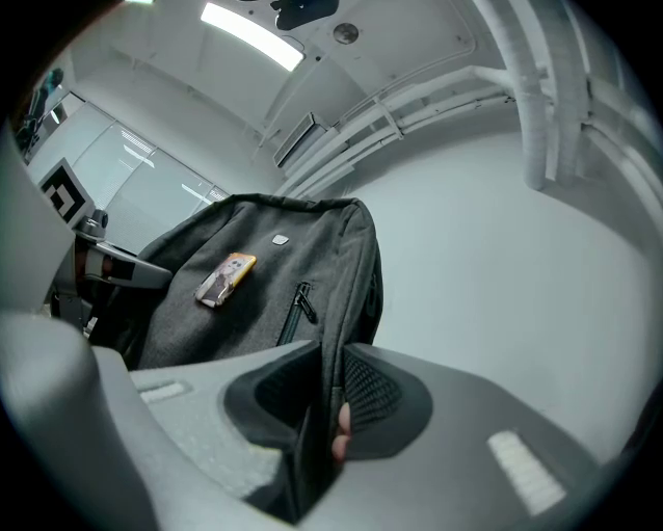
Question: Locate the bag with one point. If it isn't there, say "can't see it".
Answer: <259, 290>

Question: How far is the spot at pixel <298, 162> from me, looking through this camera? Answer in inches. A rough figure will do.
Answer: Around 69 in.

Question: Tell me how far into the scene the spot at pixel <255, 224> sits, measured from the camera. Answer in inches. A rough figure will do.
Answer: Around 8 in.

